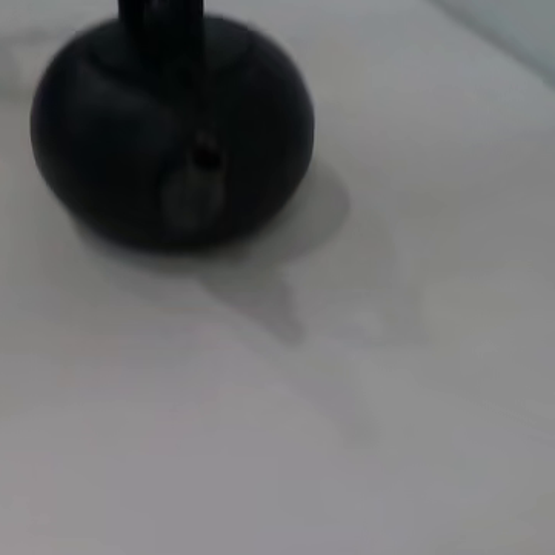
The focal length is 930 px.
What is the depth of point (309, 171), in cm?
48.3
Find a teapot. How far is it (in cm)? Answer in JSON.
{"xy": [172, 132], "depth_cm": 37.5}
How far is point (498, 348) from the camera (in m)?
0.376
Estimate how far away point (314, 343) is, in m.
0.377
